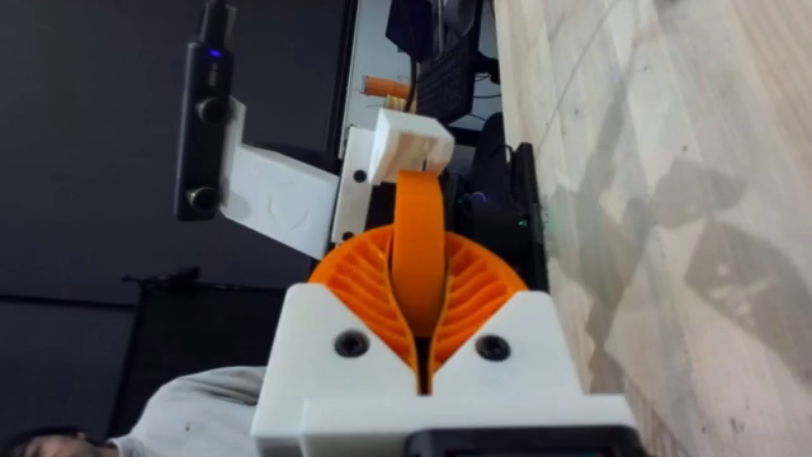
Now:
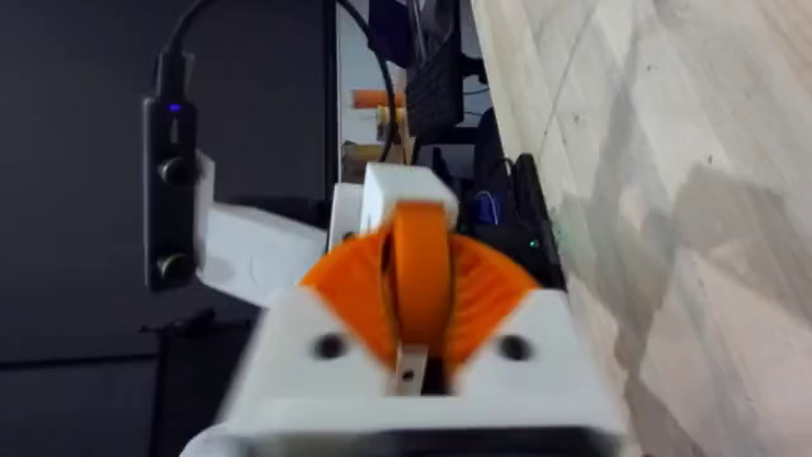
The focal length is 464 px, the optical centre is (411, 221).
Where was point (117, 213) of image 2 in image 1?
[115, 163]
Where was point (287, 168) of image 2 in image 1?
[289, 143]
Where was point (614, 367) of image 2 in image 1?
[585, 339]
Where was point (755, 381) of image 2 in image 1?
[695, 338]
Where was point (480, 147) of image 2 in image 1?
[481, 147]
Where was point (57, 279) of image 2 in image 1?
[47, 220]
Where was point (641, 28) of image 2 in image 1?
[644, 33]
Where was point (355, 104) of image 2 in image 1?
[365, 90]
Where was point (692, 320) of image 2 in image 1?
[651, 290]
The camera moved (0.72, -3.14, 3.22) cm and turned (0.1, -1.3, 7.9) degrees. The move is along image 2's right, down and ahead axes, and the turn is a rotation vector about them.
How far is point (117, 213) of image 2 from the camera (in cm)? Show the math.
Match in image 1: (115, 163)
Lens distortion: small
Corrected for the turn = (115, 163) rotated by (-0.1, 1.3, -7.9) degrees = (125, 205)
Shift in x = 125 - 117 = 8 px, too small to triangulate
Depth by eye ≈ 168.8 cm
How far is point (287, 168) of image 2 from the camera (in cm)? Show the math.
Match in image 1: (289, 143)
Lens distortion: small
Corrected for the turn = (289, 143) rotated by (-0.1, 1.3, -7.9) degrees = (291, 161)
Shift in y = 161 - 168 = -7 px, too small to triangulate
Depth by eye ≈ 193.8 cm
